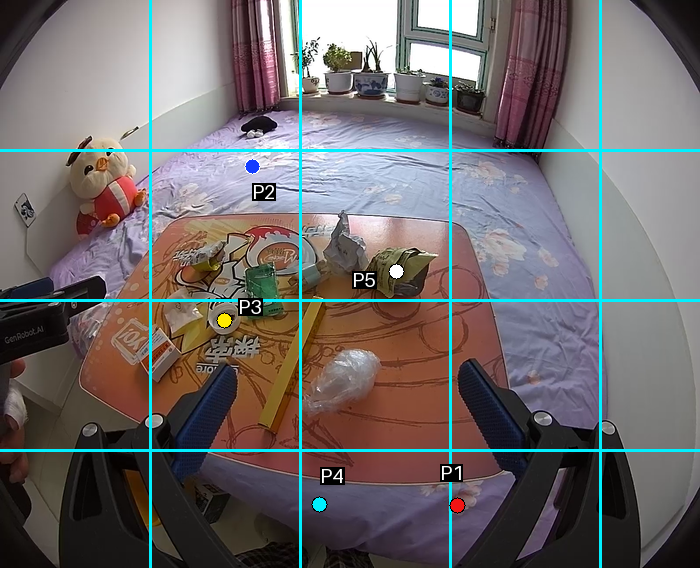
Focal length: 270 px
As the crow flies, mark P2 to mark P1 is 141.4 centimeters.
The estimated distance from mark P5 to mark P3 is 21.3 centimeters.
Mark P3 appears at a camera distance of 30.3 centimeters.
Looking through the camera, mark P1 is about 32.6 centimeters away.
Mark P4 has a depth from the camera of 34.2 centimeters.
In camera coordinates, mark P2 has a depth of 113.2 centimeters.
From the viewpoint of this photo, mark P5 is 29.6 centimeters away.
